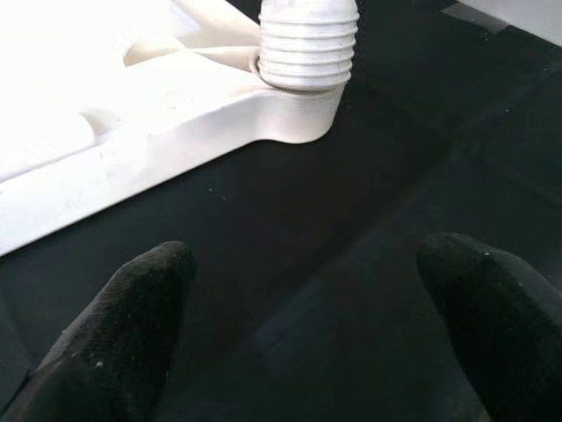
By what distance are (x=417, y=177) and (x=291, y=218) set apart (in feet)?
0.290

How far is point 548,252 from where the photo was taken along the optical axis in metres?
0.203

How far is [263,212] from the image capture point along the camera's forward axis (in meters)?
0.199

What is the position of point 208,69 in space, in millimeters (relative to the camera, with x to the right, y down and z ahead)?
(-46, -83, 221)

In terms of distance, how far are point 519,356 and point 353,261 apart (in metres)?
0.122

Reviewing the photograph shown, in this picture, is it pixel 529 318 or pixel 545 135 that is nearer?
pixel 529 318

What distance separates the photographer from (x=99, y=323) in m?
0.064

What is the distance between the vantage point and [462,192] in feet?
0.733

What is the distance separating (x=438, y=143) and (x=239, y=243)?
0.511 ft

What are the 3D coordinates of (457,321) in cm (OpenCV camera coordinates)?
(3.9, 2.6, 8.3)

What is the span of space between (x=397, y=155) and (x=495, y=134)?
0.083 m

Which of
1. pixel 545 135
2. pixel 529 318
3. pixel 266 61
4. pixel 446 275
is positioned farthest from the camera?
pixel 545 135

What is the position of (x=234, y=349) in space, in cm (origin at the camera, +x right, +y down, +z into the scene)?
(-2.1, 6.1, 15.7)

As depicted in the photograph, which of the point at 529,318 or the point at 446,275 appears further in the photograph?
the point at 446,275

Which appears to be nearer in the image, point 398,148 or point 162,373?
point 162,373

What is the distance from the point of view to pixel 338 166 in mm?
225

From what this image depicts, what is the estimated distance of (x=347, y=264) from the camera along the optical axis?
0.609ft

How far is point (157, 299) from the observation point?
77 mm

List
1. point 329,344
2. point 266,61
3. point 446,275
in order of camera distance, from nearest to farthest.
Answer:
1. point 446,275
2. point 329,344
3. point 266,61

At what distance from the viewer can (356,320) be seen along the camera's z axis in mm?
168

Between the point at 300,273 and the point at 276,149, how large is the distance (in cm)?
8.6

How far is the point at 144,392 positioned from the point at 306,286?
115 mm

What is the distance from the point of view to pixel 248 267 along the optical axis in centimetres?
17.9
